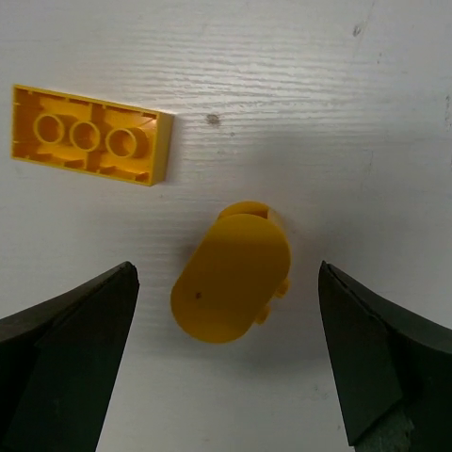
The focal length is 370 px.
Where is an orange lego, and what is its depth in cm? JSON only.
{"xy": [80, 134], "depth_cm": 15.8}
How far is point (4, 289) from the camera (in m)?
0.202
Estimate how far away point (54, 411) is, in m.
0.085
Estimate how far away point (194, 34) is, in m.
0.163
